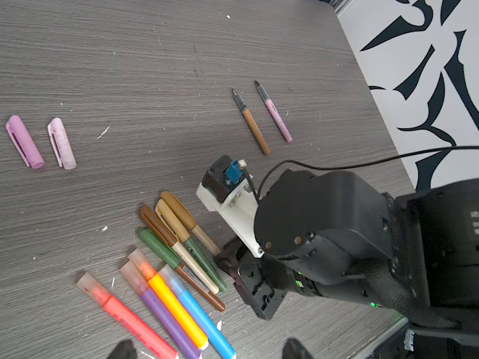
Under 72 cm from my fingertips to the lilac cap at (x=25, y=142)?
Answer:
yep
